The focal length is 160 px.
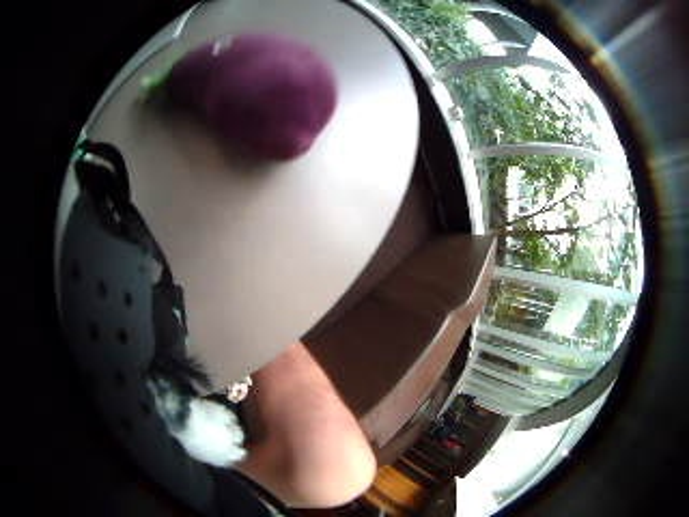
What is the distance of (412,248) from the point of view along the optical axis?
40.75 inches

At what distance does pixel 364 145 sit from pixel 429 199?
1.10 meters

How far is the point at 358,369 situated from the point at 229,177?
649 millimetres

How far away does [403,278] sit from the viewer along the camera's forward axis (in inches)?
33.65

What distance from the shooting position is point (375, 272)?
904mm

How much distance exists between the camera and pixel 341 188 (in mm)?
182

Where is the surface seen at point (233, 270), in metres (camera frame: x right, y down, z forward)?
(-0.104, 0.019, 0.125)

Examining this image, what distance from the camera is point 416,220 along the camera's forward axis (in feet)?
3.46

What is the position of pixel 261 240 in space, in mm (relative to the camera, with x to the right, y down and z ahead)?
(-81, -8, 138)

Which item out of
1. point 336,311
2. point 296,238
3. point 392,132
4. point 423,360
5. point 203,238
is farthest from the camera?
point 336,311

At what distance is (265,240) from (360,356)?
1.991ft

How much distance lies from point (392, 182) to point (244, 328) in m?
0.27

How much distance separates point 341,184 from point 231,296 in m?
0.17

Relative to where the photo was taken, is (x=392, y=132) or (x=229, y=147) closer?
(x=229, y=147)

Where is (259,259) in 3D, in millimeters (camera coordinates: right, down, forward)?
(-83, 10, 138)

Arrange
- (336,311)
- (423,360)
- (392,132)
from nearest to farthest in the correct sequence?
1. (392,132)
2. (423,360)
3. (336,311)

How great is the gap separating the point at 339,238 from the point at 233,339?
15.6cm

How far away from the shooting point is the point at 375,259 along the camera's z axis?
90.6cm

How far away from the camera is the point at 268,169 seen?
0.14 m

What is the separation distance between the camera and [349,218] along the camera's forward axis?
192 millimetres

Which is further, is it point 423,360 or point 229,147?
point 423,360

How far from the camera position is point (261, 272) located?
0.458ft
